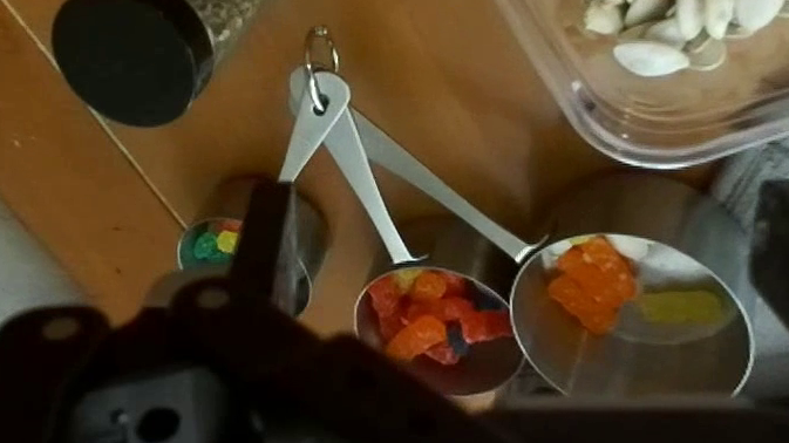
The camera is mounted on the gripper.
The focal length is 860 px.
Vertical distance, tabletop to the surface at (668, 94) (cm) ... 4.6
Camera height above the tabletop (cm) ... 27.6
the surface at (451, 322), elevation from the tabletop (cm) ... 1.6
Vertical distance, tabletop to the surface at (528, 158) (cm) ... 0.0
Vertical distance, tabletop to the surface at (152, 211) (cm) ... 0.0
